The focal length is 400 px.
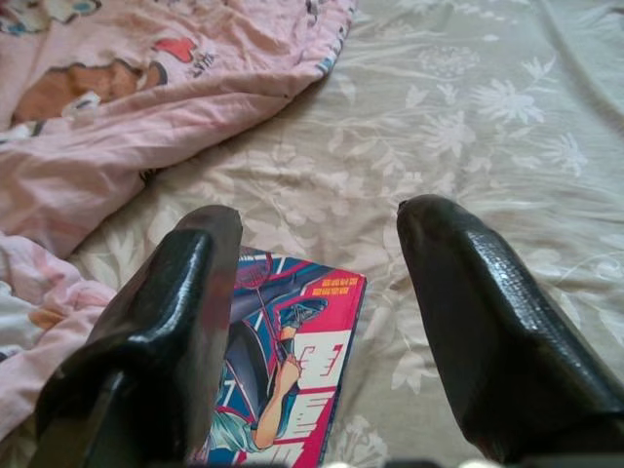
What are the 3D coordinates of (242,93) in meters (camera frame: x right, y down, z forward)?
(-0.070, -0.161, 0.447)

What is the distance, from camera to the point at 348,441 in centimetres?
25.7

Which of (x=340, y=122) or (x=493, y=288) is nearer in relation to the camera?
(x=493, y=288)

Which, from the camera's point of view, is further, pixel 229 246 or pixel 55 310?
pixel 55 310

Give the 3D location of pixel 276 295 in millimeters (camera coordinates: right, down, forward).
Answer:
(-23, 50, 318)

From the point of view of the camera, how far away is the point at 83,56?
1.837ft

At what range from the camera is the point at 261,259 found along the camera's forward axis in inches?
13.44

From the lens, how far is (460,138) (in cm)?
44.8

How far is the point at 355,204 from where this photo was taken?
15.34 inches

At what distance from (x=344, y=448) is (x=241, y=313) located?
0.120 meters

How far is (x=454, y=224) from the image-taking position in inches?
2.93

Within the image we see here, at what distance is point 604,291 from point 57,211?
46.8 cm

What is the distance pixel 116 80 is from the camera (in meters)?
0.512

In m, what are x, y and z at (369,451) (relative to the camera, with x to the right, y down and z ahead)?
(0.042, 0.141, 0.253)

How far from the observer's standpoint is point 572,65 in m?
0.529

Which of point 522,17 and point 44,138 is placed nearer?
point 44,138

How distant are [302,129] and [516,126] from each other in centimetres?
25.4

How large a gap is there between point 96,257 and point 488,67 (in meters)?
0.545

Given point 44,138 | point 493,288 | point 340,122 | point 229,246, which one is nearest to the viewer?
point 493,288

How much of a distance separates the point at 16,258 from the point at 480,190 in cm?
42.0

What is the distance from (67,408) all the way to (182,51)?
0.579 m

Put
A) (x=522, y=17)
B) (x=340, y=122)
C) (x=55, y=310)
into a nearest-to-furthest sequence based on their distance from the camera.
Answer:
(x=55, y=310) < (x=340, y=122) < (x=522, y=17)

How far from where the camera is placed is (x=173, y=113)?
417 mm
